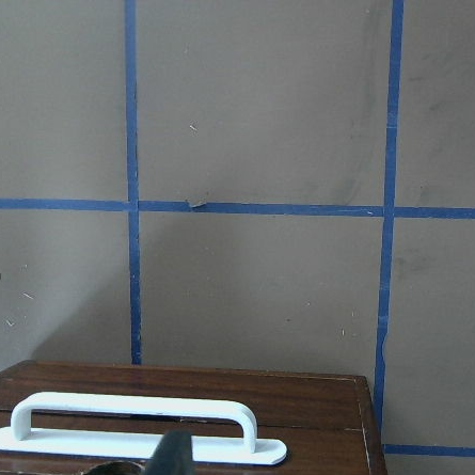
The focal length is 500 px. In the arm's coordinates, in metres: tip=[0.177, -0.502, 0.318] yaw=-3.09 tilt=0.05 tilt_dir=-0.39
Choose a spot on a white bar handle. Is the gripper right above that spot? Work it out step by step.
White bar handle: pixel (46, 400)
Going straight down, the gripper lands at: (333, 291)
Offset right in the picture ≈ -0.192 m
Offset up in the picture ≈ -0.046 m
Picture right, in the arm's axes = (cos(yaw), sin(yaw)) = (cos(-3.09), sin(-3.09)) = (-0.999, -0.052)
Picture up, in the arm's axes = (-sin(yaw), cos(yaw)) = (0.052, -0.999)
Move = offset right × picture right + offset up × picture up = -0.192 × (-0.999, -0.052) + (-0.046) × (0.052, -0.999) = (0.189, 0.056) m
Goal = tip + move = (0.177, -0.502) + (0.189, 0.056) = (0.366, -0.446) m
Distance to move = √(0.189² + 0.056²) = 0.197 m
Lined up (within 0.02 m)? 0.197 ≥ 0.02, so no
